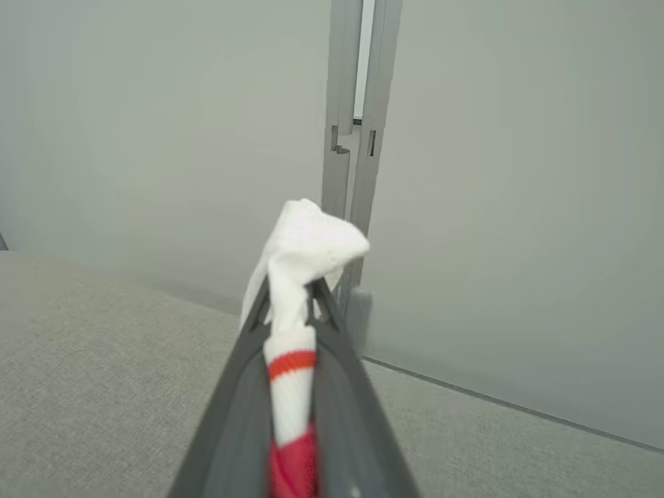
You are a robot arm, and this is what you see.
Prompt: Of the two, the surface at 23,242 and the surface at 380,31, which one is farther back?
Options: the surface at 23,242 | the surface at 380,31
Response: the surface at 23,242

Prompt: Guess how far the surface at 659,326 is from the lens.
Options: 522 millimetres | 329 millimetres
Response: 522 millimetres

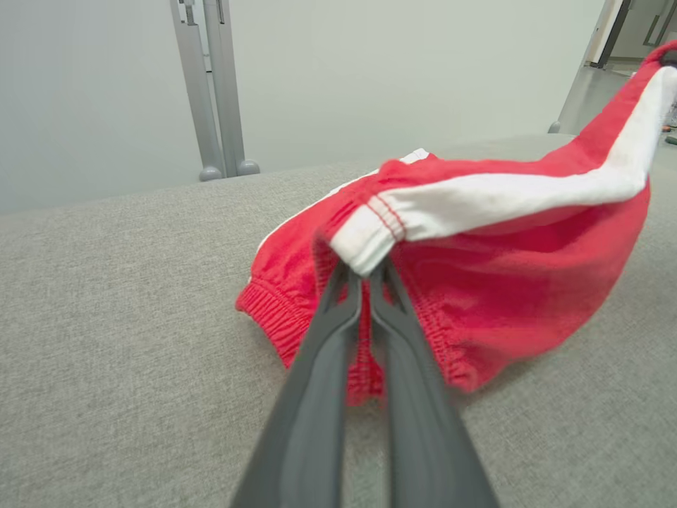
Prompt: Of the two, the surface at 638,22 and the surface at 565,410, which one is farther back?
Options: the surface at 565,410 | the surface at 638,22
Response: the surface at 638,22

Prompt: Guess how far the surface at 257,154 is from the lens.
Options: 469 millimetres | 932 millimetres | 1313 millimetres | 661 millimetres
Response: 661 millimetres

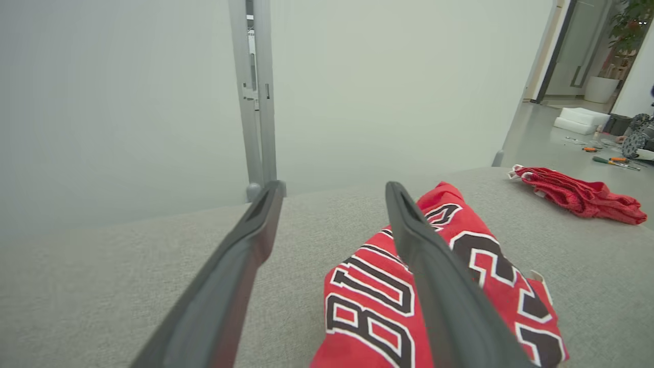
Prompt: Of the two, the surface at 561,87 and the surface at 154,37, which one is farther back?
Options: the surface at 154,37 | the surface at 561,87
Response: the surface at 561,87

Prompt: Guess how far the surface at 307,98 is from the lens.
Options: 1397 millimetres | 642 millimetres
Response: 642 millimetres

